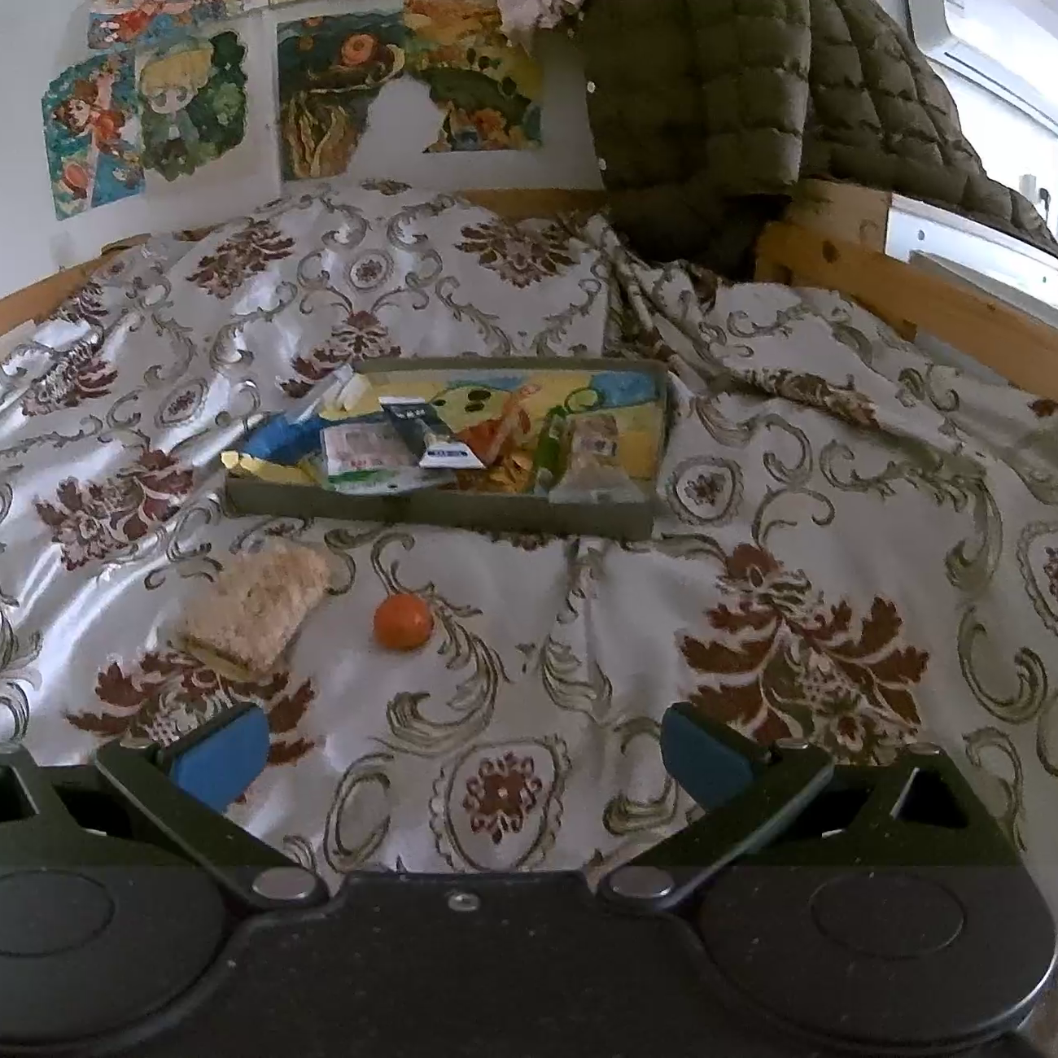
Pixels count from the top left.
Measured from the camera, the closer of the dark green quilted jacket and the bedspread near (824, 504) is the bedspread.
To fit around the small orange, the fingers should spread 38 mm.
The distance separating the dark green quilted jacket near (742, 106) and the shallow olive tray near (441, 514) is roughly 654 mm.
